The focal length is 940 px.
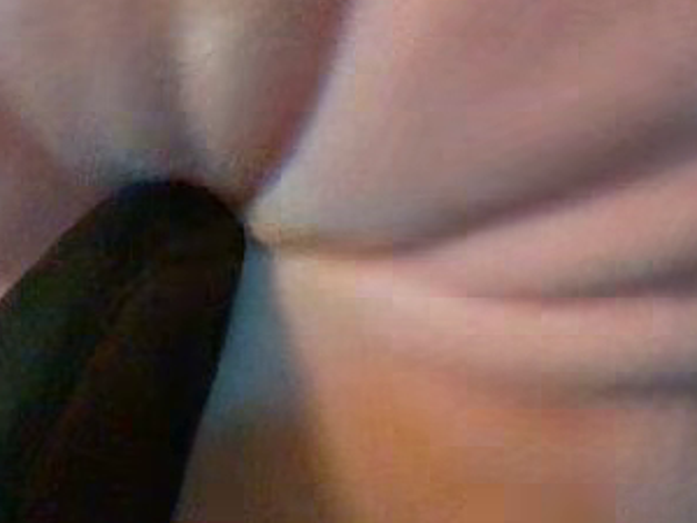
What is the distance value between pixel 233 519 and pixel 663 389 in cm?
4.2

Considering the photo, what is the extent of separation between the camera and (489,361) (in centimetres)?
8.4

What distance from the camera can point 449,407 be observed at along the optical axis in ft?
0.287

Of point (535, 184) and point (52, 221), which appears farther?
point (52, 221)

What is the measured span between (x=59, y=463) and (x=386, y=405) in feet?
0.103

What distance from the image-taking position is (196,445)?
3.76 inches

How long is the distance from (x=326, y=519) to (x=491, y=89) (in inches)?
1.82

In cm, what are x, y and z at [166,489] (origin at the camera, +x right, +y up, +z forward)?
(-1.6, -2.0, 8.8)

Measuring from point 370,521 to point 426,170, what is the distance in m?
0.036

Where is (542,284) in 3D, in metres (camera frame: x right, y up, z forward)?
(0.016, -0.002, 0.078)

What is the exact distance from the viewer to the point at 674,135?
0.219 ft

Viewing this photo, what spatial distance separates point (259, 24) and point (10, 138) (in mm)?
28

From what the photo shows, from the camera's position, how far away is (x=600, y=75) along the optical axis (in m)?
0.064

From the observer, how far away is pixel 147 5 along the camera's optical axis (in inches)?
2.90

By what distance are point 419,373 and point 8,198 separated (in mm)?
42

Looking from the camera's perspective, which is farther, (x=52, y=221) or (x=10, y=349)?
(x=52, y=221)

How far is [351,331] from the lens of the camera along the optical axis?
0.294 feet

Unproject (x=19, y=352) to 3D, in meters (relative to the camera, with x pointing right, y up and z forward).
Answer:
(-0.024, -0.006, 0.072)

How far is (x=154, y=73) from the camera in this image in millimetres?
79

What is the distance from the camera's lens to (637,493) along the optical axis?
0.288 feet
